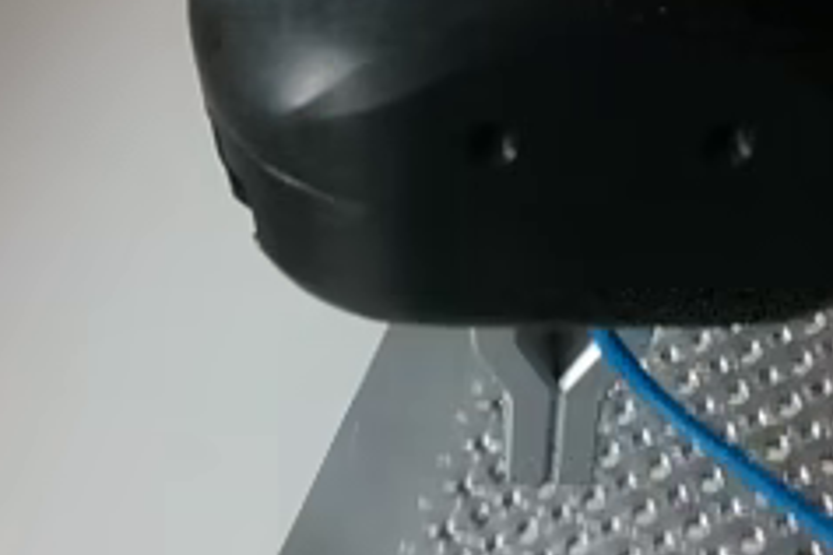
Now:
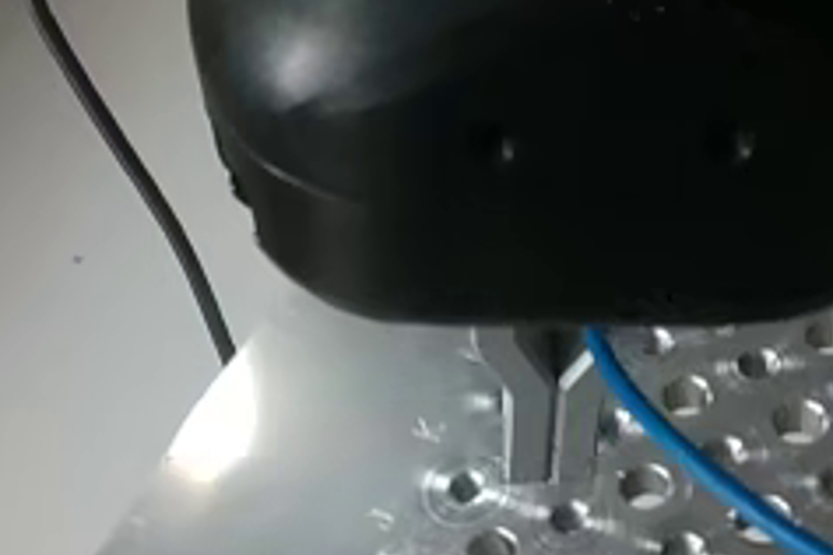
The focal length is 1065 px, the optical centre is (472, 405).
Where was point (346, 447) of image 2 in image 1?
out of view
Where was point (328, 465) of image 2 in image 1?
out of view
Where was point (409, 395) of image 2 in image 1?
out of view
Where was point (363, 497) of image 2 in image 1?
out of view
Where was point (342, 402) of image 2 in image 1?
out of view
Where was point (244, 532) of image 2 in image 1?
out of view
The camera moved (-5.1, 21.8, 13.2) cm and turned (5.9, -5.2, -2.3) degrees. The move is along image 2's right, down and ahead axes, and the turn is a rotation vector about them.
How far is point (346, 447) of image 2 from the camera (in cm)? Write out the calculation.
In image 1: out of view, so can't triangulate
Depth ≈ 20.3 cm
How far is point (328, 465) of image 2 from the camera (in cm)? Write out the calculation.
In image 1: out of view, so can't triangulate
Depth ≈ 20.2 cm
